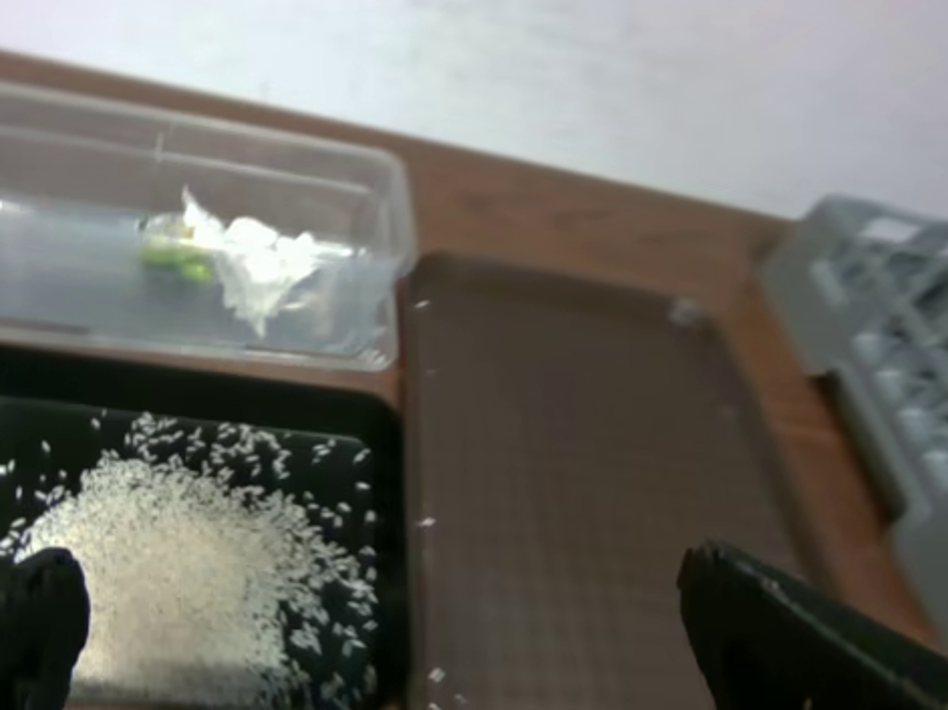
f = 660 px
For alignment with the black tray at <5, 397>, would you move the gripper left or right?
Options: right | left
left
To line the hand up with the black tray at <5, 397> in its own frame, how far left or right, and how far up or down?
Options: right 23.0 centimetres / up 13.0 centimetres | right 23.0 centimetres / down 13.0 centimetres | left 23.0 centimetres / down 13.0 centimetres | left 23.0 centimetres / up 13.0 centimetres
left 23.0 centimetres / down 13.0 centimetres
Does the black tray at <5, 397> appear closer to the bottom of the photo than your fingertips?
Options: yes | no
no
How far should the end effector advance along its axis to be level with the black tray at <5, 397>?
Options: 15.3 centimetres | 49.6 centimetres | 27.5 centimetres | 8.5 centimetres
27.5 centimetres
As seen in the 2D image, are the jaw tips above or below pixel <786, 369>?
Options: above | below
below
